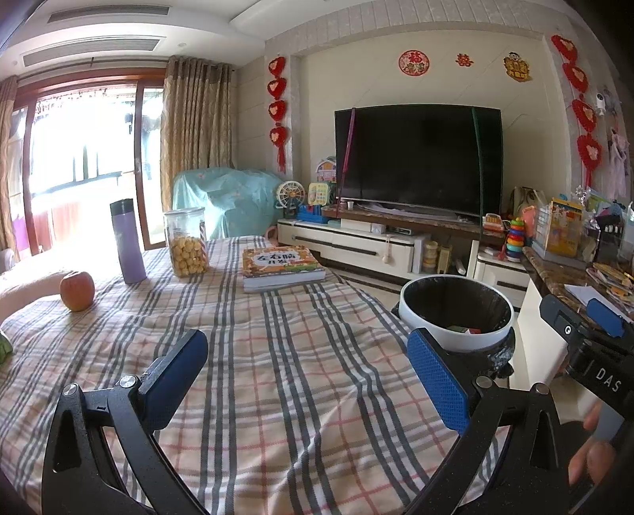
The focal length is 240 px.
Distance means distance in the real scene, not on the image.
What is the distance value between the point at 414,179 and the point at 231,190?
1508 millimetres

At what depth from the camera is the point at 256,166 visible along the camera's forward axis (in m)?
2.60

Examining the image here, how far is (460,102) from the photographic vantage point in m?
1.18

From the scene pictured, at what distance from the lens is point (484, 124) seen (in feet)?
3.24

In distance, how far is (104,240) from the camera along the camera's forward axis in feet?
8.93

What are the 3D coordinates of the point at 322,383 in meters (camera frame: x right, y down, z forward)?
(0.019, 0.131, 0.237)

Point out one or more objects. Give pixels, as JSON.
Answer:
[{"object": "apple", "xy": [77, 290]}]

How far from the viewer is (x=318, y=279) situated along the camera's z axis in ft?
1.56

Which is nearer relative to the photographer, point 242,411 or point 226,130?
point 242,411

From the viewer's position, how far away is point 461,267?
134.7cm

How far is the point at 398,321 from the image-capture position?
31.0 centimetres

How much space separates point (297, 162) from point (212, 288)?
200.9cm

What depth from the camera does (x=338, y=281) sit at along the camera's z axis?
0.47 meters

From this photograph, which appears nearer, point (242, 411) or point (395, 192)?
point (242, 411)

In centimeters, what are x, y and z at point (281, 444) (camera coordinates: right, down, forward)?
(-2.1, 16.0, 16.9)

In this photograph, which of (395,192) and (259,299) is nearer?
(259,299)

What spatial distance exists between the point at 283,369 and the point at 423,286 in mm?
303

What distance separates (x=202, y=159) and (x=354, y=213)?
1.90m
